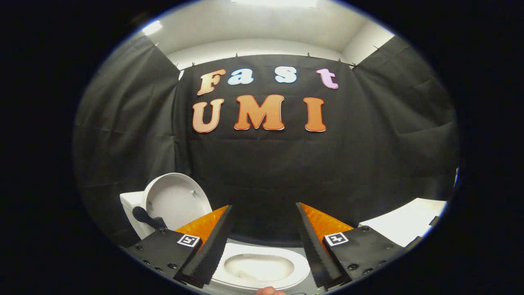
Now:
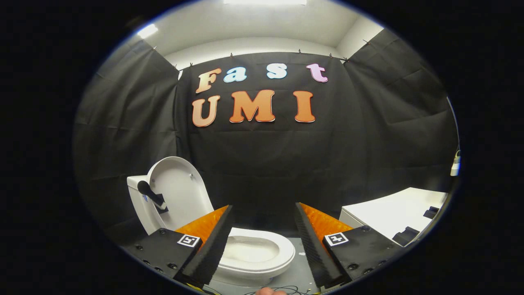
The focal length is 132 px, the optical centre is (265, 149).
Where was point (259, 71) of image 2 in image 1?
[267, 74]
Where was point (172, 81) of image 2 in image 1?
[173, 81]
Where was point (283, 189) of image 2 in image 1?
[290, 202]
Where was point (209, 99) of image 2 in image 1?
[212, 102]
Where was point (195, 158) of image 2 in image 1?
[195, 166]
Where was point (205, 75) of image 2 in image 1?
[208, 75]
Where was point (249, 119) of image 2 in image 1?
[255, 126]
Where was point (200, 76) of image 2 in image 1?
[203, 77]
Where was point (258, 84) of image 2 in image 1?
[266, 88]
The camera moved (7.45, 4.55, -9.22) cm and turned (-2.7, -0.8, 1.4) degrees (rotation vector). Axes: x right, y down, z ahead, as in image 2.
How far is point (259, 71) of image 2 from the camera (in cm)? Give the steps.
Same point in image 1: (267, 74)
Lens distortion: too large to triangulate
Estimated depth: about 118.2 cm
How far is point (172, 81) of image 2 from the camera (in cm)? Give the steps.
Same point in image 1: (173, 81)
Lens distortion: too large to triangulate
Estimated depth: about 123.8 cm
